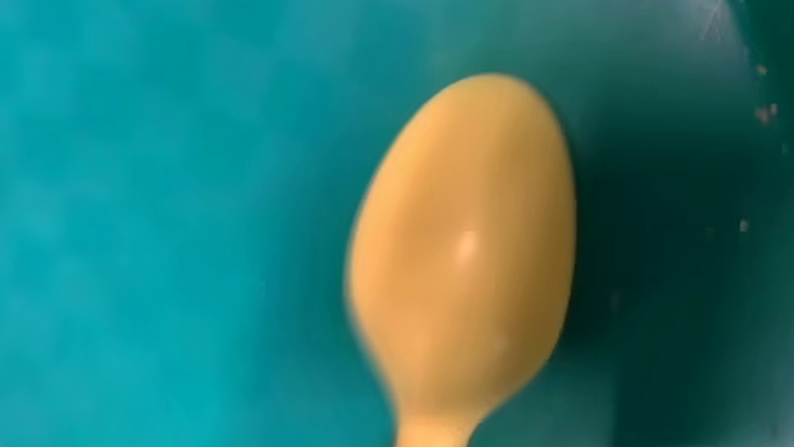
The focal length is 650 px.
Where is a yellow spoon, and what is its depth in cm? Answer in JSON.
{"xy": [461, 252], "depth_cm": 9.5}
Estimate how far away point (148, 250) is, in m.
0.122
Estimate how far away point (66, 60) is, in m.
0.118
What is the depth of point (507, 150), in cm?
9.3
